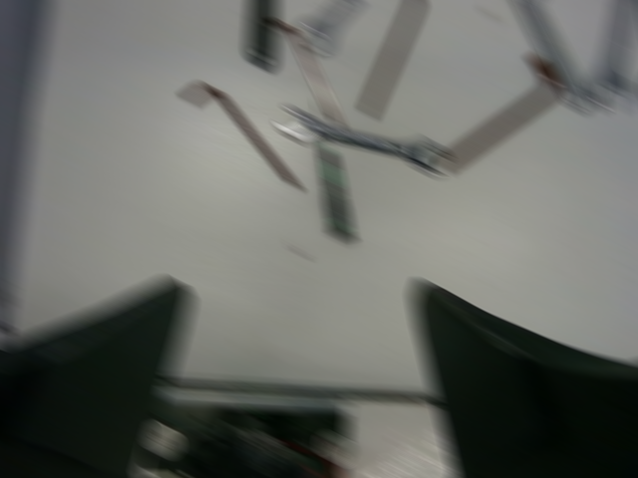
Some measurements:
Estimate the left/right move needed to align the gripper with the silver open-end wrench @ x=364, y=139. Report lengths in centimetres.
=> Right 5.7 cm.
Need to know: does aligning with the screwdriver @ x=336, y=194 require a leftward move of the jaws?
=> No.
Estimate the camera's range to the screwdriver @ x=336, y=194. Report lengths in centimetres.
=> Approximately 40.8 cm.
